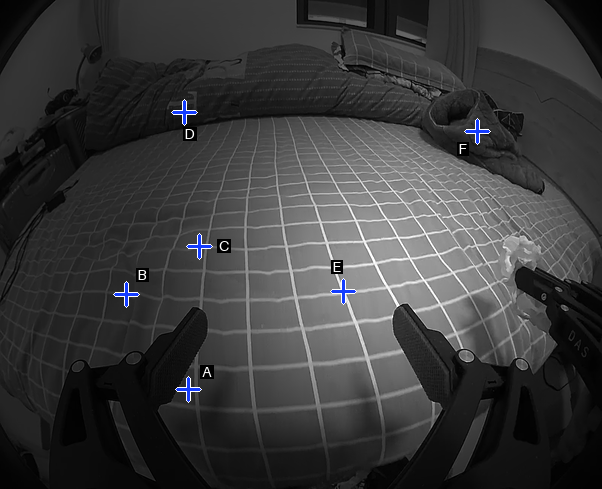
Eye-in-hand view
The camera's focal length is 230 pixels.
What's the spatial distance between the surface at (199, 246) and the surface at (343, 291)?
Roughly 17.9 centimeters
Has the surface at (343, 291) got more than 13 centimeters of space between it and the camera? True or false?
True
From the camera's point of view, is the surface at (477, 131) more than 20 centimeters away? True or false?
True
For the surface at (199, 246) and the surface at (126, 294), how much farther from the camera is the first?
Roughly 6.1 centimeters
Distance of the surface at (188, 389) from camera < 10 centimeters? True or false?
False
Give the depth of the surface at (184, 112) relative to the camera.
Roughly 68.7 centimeters
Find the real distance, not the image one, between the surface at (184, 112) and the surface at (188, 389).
Roughly 88.9 centimeters
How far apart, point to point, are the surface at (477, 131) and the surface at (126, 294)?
Roughly 88.3 centimeters
